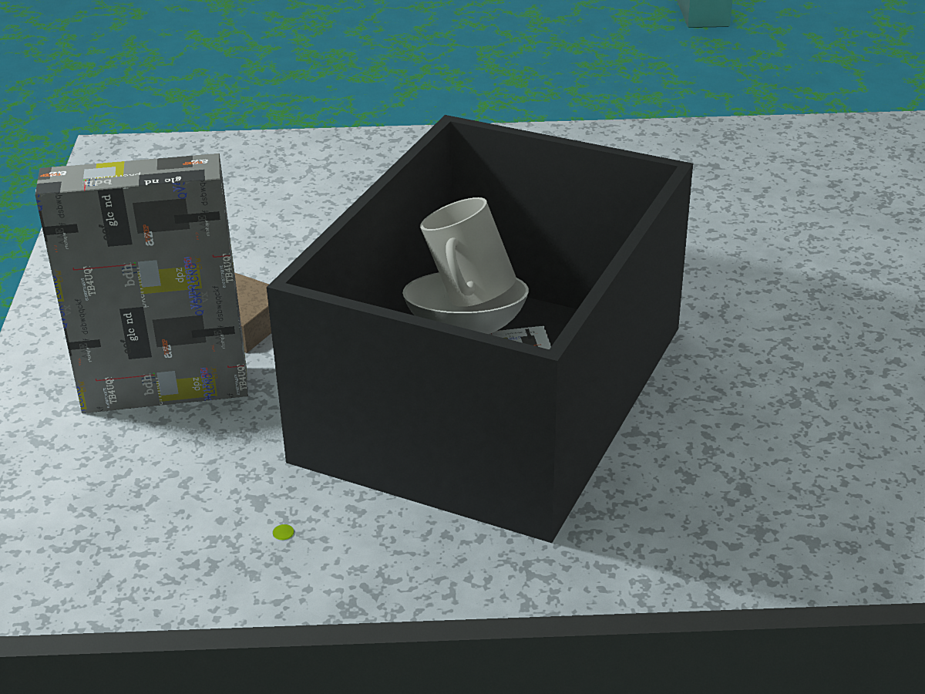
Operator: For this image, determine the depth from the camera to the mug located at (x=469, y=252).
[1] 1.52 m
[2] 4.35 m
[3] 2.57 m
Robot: 1
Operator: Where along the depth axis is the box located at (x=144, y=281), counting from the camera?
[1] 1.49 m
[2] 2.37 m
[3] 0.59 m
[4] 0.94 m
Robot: 1
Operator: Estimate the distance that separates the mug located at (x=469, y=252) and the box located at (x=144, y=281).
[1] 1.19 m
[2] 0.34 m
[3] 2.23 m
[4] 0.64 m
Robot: 2
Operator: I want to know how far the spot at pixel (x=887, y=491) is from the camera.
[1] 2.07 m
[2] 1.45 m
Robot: 2
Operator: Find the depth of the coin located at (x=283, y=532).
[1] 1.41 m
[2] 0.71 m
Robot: 1
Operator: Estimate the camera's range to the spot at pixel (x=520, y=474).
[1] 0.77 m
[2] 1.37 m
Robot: 2
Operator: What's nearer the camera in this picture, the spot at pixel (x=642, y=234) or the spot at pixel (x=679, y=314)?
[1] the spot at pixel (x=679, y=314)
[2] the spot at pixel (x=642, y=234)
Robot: 2
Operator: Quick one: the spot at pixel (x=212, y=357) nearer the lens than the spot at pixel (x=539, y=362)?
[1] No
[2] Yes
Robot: 1
